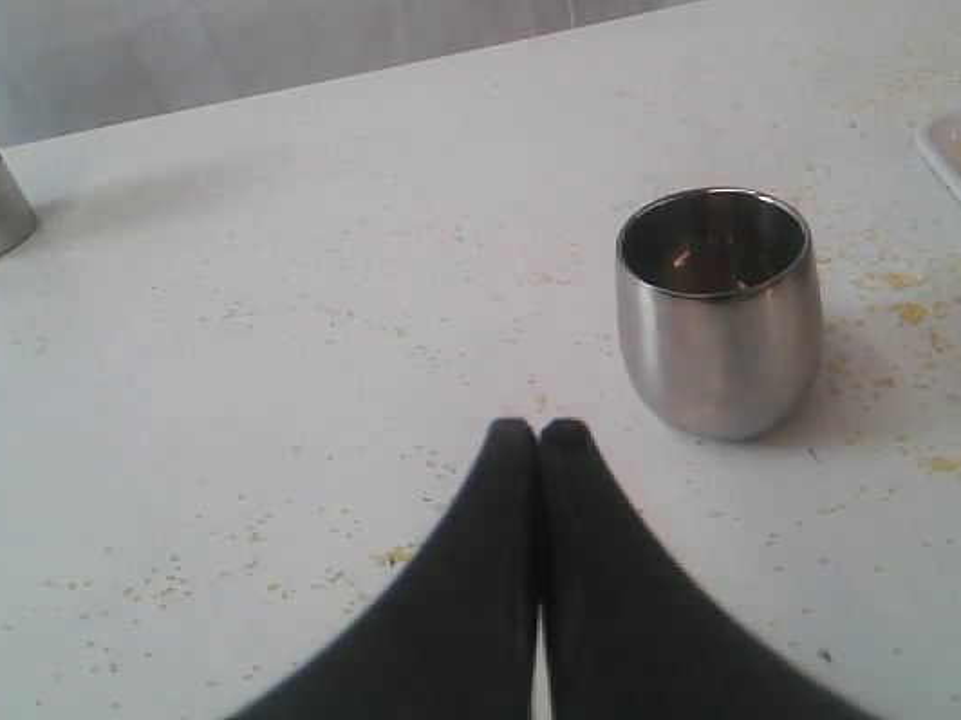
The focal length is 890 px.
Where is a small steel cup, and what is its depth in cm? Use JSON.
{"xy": [701, 251], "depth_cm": 34.2}
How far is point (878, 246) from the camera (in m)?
0.41
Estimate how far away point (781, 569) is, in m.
0.28
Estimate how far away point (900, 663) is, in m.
0.24
